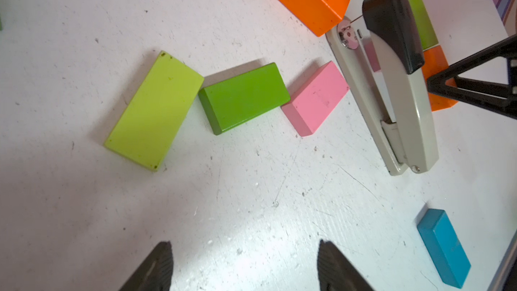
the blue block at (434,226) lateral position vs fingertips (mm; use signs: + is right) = 175
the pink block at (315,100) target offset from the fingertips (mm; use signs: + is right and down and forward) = 55, -16, 109
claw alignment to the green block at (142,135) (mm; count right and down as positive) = -54, -23
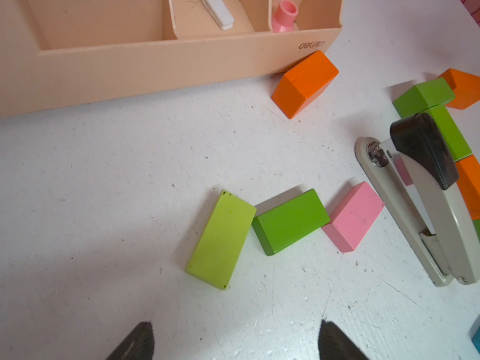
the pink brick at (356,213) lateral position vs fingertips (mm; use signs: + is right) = 105
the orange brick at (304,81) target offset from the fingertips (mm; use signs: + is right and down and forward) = 63, -83, 171
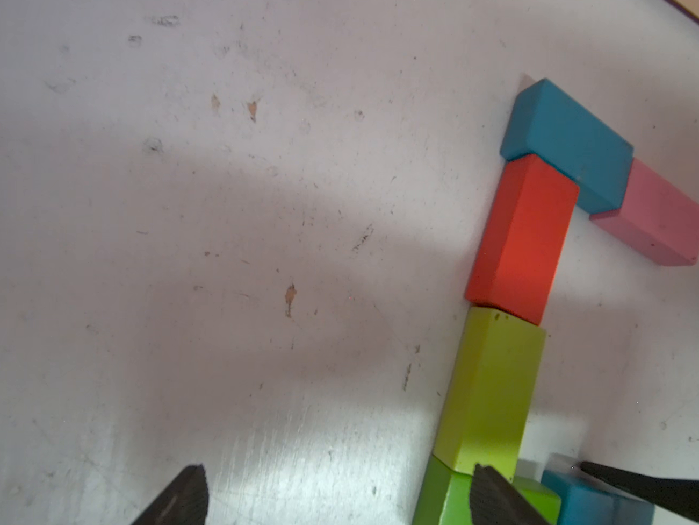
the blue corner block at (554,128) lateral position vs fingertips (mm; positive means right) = 91
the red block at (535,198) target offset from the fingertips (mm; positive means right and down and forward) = 81, -51, 82
